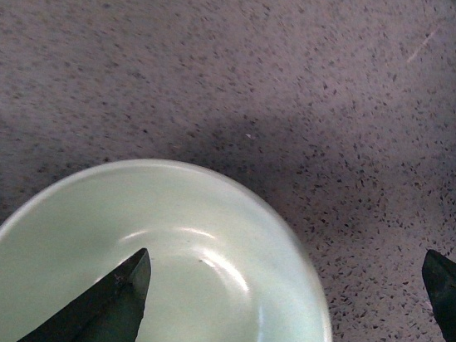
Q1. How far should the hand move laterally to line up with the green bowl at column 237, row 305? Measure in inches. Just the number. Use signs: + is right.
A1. -0.6

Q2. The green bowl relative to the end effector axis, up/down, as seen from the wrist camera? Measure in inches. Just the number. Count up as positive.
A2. -2.4

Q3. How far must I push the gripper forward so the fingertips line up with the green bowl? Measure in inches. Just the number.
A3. 1.3

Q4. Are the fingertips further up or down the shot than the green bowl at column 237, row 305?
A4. up

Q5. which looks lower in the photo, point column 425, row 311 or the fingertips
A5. point column 425, row 311

